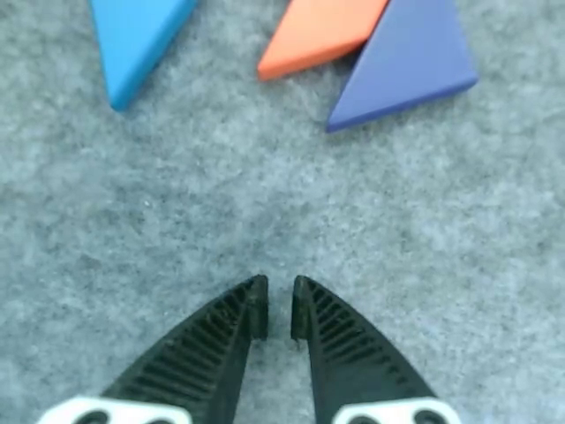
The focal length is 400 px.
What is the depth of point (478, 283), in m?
0.121
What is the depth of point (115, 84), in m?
0.117
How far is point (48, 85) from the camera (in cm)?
12.5
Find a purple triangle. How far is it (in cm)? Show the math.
Position in the image: (410, 62)
Endpoints: (377, 25), (404, 109)
Apparent span = sqrt((404 - 377)^2 + (109 - 25)^2) = 88 px
True span ≈ 2.5 cm
Depth = focal length * true span / apparent span = 400 * 2.5 / 88 = 11.4 cm
